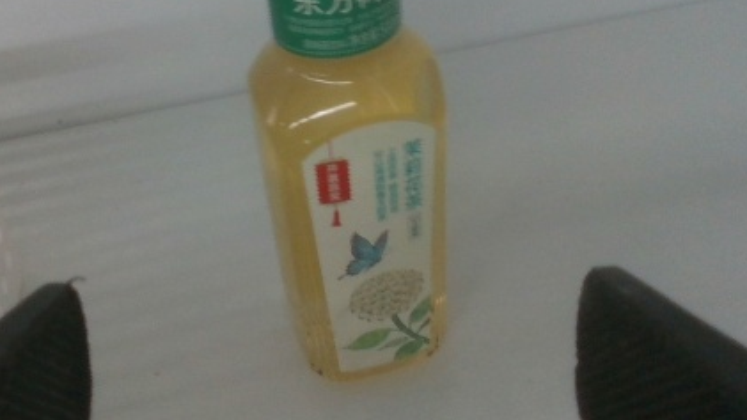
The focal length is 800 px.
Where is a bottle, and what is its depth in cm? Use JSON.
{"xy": [346, 87], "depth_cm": 23.9}
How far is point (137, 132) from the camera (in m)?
0.48
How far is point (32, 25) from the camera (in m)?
0.45
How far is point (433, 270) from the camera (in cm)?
29.5
